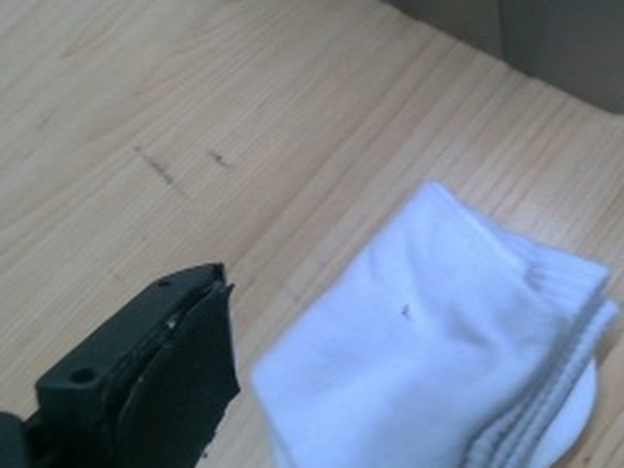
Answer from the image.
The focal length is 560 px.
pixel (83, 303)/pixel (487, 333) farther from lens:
pixel (83, 303)
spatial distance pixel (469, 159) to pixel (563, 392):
9.5 cm
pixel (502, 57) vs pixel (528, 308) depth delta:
7.8 cm
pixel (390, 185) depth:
21.1 cm
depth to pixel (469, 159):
20.5 cm
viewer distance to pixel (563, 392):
14.4 cm
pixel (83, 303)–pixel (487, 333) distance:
16.6 cm
